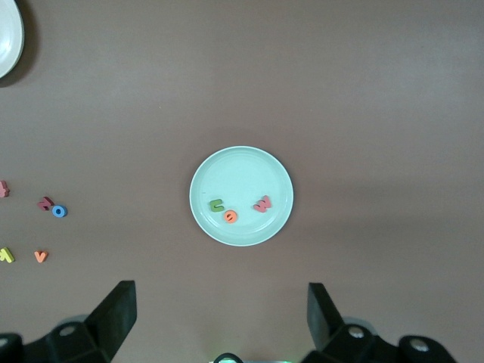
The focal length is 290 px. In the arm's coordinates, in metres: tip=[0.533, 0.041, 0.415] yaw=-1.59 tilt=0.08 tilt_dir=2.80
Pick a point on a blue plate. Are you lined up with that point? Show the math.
Blue plate: at (237, 175)
Spot straight below the gripper: (241, 173)
Error right in the image ≈ -0.007 m
Error up in the image ≈ -0.005 m
Image right, in the arm's axes = (cos(yaw), sin(yaw)) = (cos(-1.59), sin(-1.59)) = (-0.019, -1.000)
Image up, in the arm's axes = (-sin(yaw), cos(yaw)) = (1.000, -0.019)
Move = error right × image right + error up × image up = -0.007 × (-0.019, -1.000) + (-0.005) × (1.000, -0.019) = (-0.005, 0.007) m
New position = tip + move = (0.533, 0.041) + (-0.005, 0.007) = (0.528, 0.048) m
Length of the move = √((-0.005)² + 0.007²) = 0.009 m
Lined up (within 0.02 m)? 0.009 < 0.02, so yes
